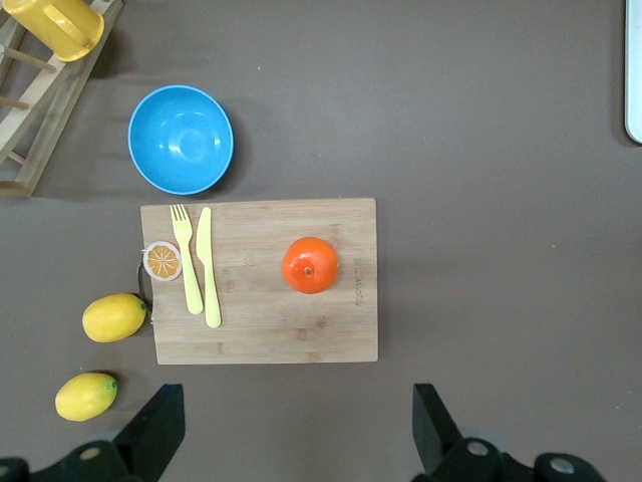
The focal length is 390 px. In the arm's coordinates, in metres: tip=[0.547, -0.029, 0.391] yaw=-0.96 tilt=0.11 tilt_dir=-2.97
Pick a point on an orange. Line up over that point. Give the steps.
Orange: pixel (311, 261)
Spot straight below the gripper: (329, 238)
Offset right in the picture ≈ -0.021 m
Offset up in the picture ≈ -0.018 m
Picture right, in the arm's axes = (cos(yaw), sin(yaw)) = (cos(-0.96), sin(-0.96)) = (0.574, -0.819)
Picture up, in the arm's axes = (-sin(yaw), cos(yaw)) = (0.819, 0.574)
Move = offset right × picture right + offset up × picture up = -0.021 × (0.574, -0.819) + (-0.018) × (0.819, 0.574) = (-0.027, 0.007) m
Goal = tip + move = (0.547, -0.029) + (-0.027, 0.007) = (0.520, -0.022) m
Distance to move = √((-0.027)² + 0.007²) = 0.028 m
Lined up before moving (within 0.02 m)? 0.028 ≥ 0.02, so no
